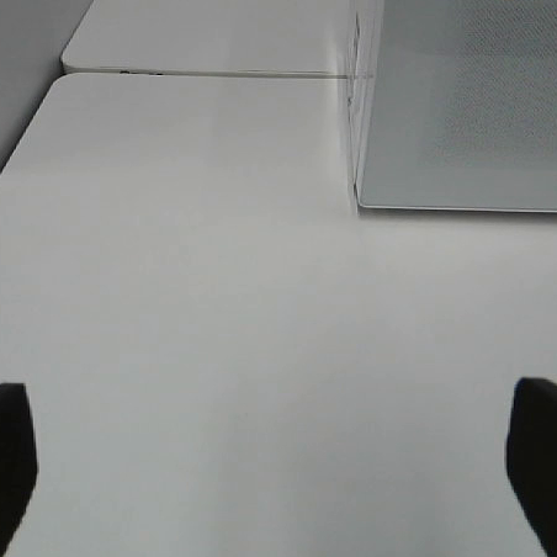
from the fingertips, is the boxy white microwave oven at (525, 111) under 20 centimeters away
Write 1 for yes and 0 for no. 0
